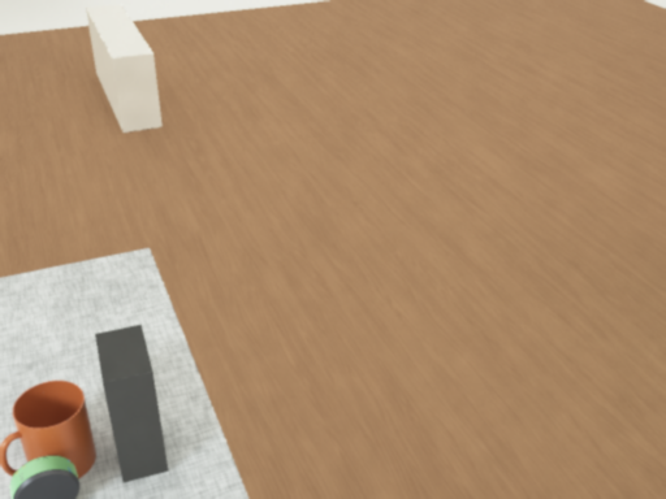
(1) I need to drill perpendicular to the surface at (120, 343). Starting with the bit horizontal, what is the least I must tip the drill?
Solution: 90 degrees
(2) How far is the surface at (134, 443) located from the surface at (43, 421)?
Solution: 167 millimeters
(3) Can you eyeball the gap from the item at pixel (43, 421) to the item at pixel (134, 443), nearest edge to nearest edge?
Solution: 29 millimeters
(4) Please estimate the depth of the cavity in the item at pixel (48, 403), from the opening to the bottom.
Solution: 110 millimeters
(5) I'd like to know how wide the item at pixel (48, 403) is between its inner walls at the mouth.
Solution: 92 millimeters
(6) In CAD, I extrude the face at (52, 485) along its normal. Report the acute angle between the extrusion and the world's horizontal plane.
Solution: 0 degrees
